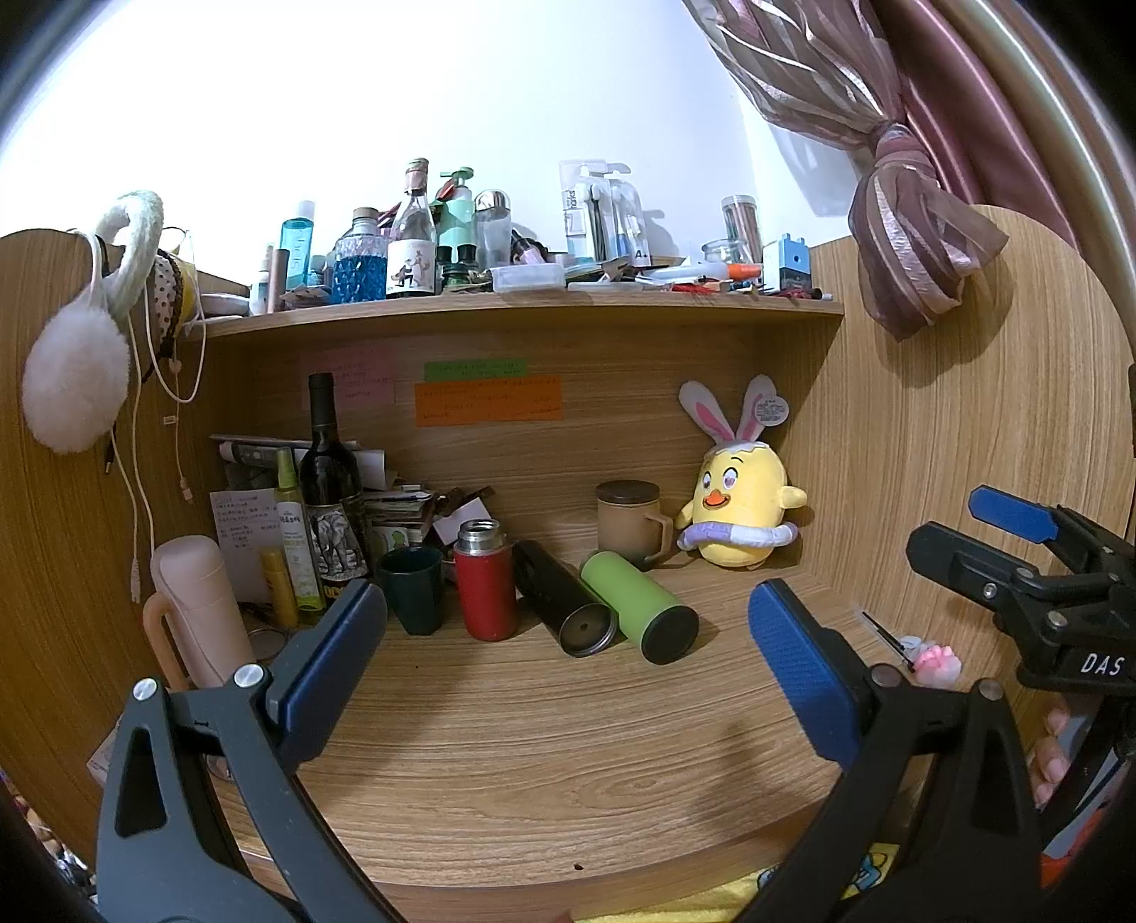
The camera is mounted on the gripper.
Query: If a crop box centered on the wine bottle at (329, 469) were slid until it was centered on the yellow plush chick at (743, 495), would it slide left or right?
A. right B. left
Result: A
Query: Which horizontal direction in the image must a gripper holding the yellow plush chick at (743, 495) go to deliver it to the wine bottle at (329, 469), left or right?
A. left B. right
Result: A
